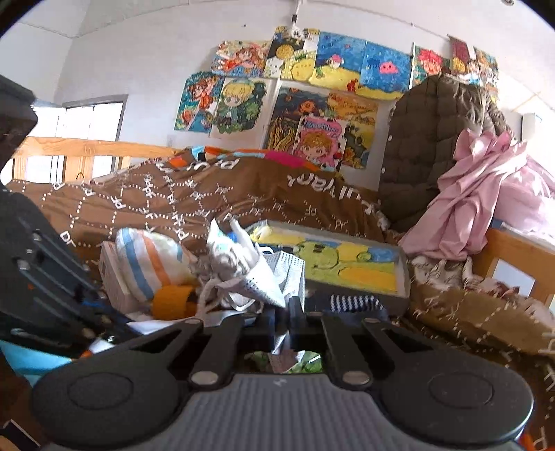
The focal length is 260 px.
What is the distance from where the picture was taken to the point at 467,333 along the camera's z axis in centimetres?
21.5

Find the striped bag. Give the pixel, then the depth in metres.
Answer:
(148, 263), 0.255 metres

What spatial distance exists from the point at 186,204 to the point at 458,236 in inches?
26.18

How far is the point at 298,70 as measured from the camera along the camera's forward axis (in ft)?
3.751

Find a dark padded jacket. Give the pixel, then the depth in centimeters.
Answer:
(426,138), 73.9 centimeters

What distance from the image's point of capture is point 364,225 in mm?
676

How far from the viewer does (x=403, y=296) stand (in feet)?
1.137

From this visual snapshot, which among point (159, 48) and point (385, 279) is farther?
point (159, 48)

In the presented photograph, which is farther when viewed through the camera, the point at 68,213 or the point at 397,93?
the point at 397,93

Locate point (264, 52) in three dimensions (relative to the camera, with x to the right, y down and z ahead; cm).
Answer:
(-9.2, -103.8, 114.4)

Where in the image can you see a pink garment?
(479, 194)

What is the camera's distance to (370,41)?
1.039 meters

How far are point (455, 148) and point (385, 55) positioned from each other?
0.886 m

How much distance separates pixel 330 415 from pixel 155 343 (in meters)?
0.057

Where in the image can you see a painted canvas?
(346,263)

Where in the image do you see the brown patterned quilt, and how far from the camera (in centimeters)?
(172, 205), 63.9 centimeters

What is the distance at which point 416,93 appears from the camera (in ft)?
2.550

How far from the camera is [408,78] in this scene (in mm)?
1049

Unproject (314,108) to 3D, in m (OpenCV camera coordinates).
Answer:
(0.170, -0.670, 1.184)

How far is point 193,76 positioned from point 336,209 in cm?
122.4

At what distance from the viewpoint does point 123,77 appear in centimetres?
130.3

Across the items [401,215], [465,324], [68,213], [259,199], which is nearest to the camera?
[465,324]
